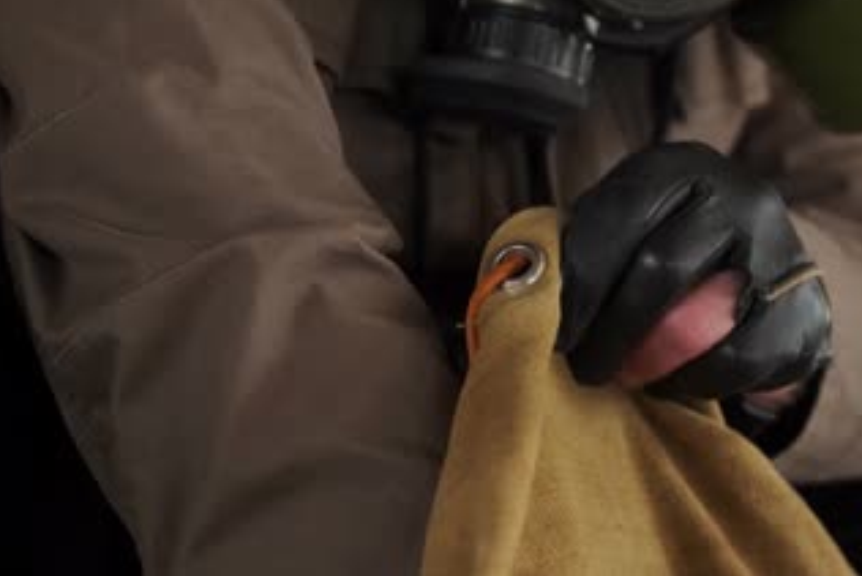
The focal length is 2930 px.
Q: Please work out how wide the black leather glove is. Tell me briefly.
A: About 86 mm.
